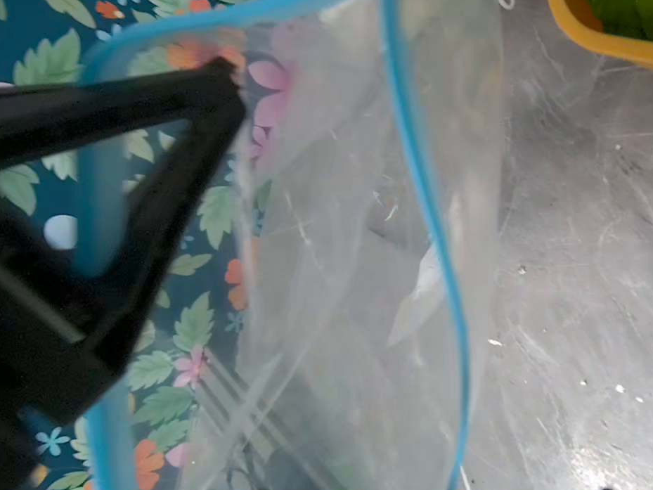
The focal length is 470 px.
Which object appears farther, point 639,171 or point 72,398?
point 639,171

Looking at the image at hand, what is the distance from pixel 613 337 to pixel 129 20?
0.548 metres

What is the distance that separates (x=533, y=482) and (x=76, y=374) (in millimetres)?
265

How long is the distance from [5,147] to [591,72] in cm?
28.7

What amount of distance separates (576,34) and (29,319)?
0.229 metres

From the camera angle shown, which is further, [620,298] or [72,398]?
[620,298]

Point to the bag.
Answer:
(343, 273)

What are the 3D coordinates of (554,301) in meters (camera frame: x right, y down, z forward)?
(0.143, 0.033, 0.274)

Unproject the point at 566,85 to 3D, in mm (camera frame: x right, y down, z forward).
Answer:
(155, -96, 280)

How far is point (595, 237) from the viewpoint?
0.842 ft

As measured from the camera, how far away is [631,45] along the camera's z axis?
0.183 m

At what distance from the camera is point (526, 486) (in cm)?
27.8

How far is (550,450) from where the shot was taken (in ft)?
0.876

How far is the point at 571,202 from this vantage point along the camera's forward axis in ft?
0.887

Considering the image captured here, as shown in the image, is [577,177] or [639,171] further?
[577,177]

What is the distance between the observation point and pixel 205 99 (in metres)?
0.134

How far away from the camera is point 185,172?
136 mm

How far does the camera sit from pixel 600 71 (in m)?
0.262
